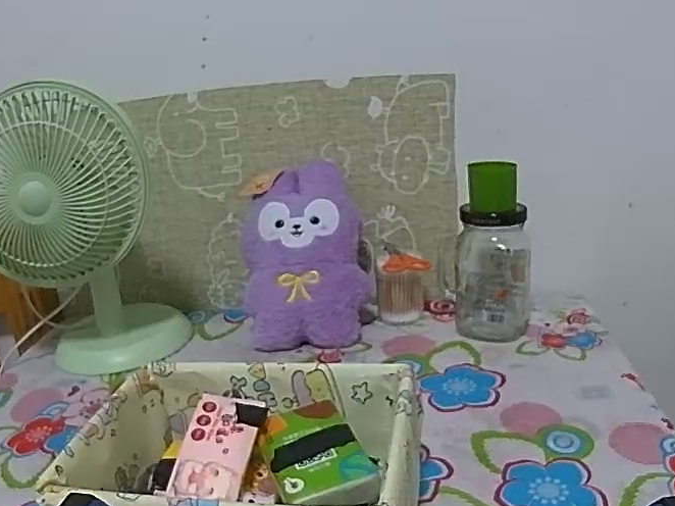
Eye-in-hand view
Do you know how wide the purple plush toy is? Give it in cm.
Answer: 12.7
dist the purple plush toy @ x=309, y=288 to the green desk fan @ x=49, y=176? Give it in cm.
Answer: 29.2
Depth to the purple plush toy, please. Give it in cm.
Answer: 66.1
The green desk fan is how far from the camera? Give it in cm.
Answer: 52.8
